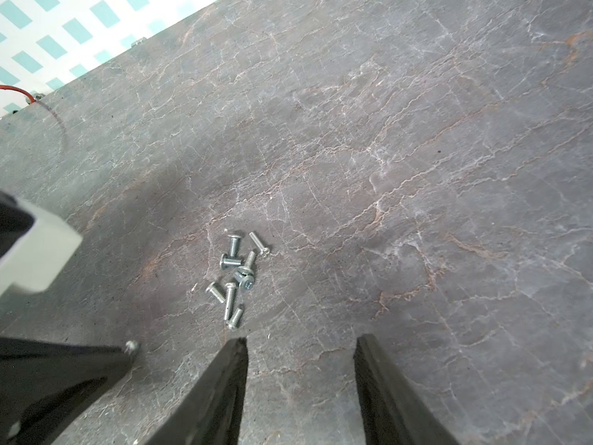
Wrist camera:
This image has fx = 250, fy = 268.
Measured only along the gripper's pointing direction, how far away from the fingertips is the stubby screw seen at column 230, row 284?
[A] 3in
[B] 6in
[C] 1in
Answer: A
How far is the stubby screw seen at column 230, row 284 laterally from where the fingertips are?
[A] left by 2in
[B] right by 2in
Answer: A
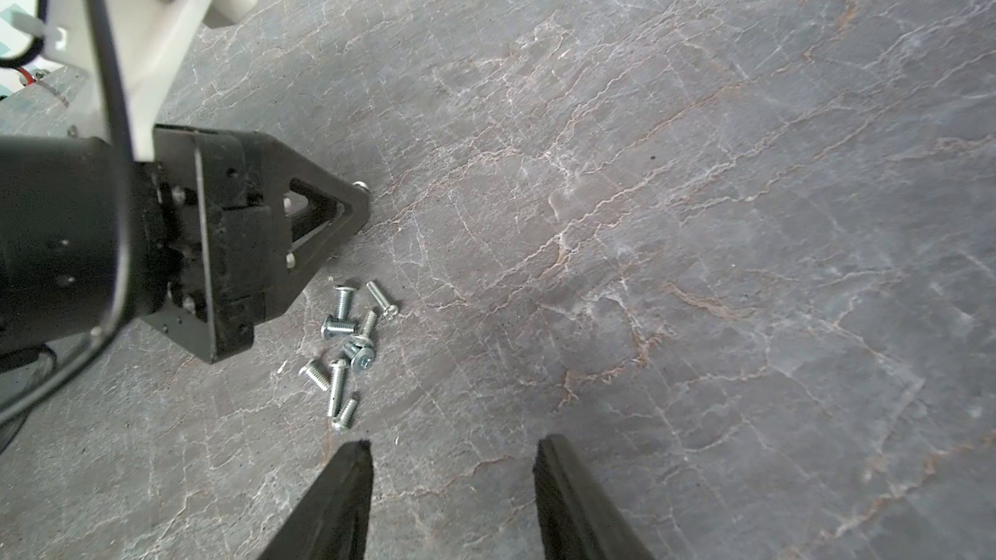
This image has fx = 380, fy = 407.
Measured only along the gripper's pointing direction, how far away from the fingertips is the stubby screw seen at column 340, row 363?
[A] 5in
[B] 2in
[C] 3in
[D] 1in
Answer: C
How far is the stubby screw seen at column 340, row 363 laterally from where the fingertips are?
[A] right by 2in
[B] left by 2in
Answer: B
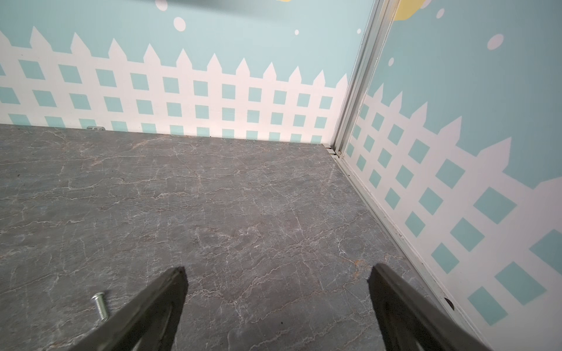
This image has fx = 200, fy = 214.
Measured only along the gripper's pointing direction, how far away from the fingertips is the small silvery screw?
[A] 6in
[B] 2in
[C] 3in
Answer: B
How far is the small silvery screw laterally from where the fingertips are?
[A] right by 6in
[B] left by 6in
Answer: B
